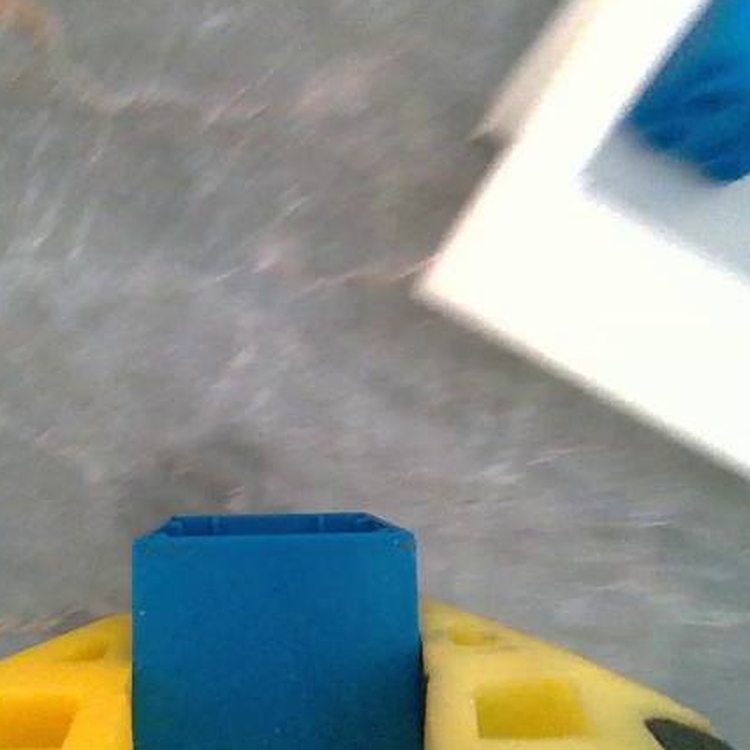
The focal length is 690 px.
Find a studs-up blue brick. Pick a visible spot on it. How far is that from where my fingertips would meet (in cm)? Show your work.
Where the fingertips would meet: at (287, 645), depth ≈ 9.4 cm
Studs-up blue brick: at (280, 682), depth ≈ 7.3 cm
Ahead = object depth - fingertip depth = 7.3 - 9.4 = -2.1 cm
Right of the fingertips ≈ -0.1 cm
Down from the fingertips ≈ -0.4 cm
Total distance = sqrt(ahead^2 + right^2 + down^2) = sqrt((-2.1)^2 + (-0.1)^2 + (-0.4)^2) = 2.1 cm
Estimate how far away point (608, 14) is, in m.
0.094
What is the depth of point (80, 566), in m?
0.139
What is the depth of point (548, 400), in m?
0.156
